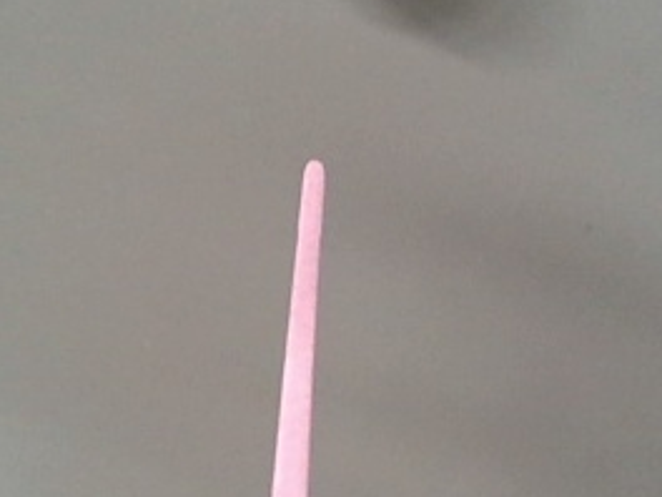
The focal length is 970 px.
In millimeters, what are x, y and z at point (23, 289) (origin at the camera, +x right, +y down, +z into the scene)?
(-188, 26, 598)

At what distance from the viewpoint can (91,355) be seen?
0.61m

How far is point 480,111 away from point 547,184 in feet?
0.19

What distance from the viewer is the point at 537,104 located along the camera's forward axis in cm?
54.2

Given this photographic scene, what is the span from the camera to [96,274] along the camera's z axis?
23.31 inches

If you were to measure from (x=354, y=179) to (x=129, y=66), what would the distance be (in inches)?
5.49

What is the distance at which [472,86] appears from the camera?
0.54 m

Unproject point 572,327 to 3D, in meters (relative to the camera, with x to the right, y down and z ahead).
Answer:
(0.147, 0.048, 0.584)

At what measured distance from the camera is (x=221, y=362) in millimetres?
606

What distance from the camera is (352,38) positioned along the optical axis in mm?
538

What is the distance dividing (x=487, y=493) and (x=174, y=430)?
8.24 inches

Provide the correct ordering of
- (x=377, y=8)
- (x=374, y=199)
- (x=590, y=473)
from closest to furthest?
(x=377, y=8) → (x=374, y=199) → (x=590, y=473)

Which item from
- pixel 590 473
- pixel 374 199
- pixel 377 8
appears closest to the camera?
pixel 377 8

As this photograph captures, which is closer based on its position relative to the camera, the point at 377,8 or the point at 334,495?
the point at 377,8

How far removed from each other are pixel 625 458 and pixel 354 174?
25.3 centimetres

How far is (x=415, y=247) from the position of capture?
573mm

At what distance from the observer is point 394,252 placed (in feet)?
1.89

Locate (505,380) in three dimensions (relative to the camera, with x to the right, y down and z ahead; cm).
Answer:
(10.8, 8.2, 59.8)

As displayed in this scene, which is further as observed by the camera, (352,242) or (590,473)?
(590,473)

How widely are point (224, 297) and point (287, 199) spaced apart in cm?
7.3

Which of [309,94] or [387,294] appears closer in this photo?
[309,94]

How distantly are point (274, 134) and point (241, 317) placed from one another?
11.5cm

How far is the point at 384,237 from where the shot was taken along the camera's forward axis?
0.57 m
